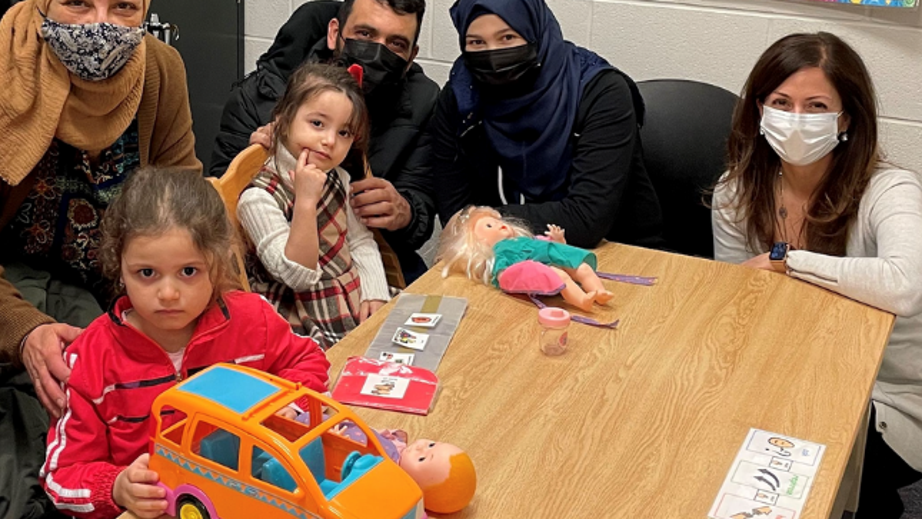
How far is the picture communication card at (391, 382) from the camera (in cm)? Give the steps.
Edge pixels: (336, 378), (437, 394)
Physical size ~ 16.6 cm
Size in the image = sqrt((437 - 336)**2 + (394 - 378)**2) = 102 px
Focal length ~ 1130 px
Depth = focal length * physical size / size in the image = 1130 * 16.6 / 102 = 183.9 cm
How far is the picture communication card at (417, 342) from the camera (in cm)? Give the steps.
Edge pixels: (364, 355), (467, 300)
Physical size ~ 21.3 cm
Size in the image = sqrt((467 - 364)**2 + (355 - 300)**2) = 117 px
Depth = focal length * physical size / size in the image = 1130 * 21.3 / 117 = 205.7 cm
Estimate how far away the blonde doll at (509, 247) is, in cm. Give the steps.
Edge pixels: (439, 254), (613, 296)
Physical size ~ 36.1 cm
Size in the image = sqrt((613 - 439)**2 + (296 - 254)**2) = 179 px
Depth = focal length * physical size / size in the image = 1130 * 36.1 / 179 = 227.9 cm
